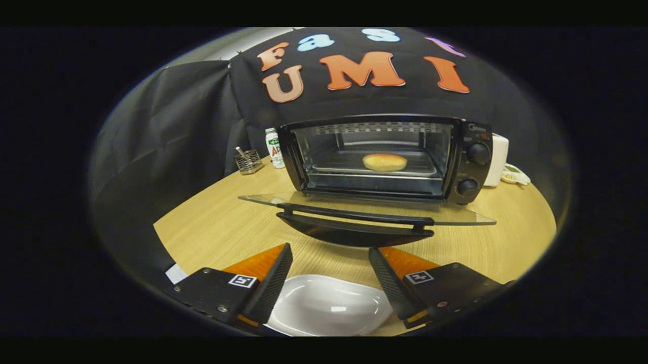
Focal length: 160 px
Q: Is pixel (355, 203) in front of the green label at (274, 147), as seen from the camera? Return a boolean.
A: True
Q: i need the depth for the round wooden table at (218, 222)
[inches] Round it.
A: Somewhere near 13 in.
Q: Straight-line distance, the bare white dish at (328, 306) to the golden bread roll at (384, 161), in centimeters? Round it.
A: That's roughly 27 cm.
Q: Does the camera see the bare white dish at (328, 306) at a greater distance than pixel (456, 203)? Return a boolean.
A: False
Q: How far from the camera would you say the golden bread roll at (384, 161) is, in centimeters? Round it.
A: Looks like 27 cm.
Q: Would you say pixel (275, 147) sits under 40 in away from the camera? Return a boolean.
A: True
